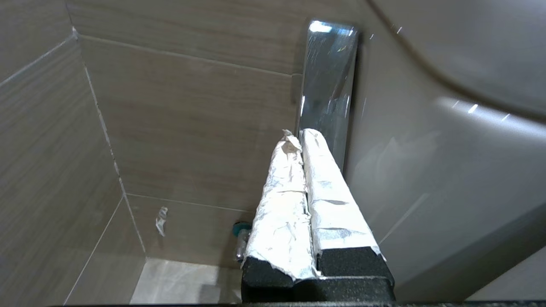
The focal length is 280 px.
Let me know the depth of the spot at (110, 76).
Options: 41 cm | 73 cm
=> 41 cm
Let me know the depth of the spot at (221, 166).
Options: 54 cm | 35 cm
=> 54 cm
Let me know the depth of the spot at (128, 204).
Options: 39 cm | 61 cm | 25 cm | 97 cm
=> 61 cm
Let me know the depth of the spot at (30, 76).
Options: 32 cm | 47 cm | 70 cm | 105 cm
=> 32 cm
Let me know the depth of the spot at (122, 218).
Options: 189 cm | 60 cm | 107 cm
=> 60 cm
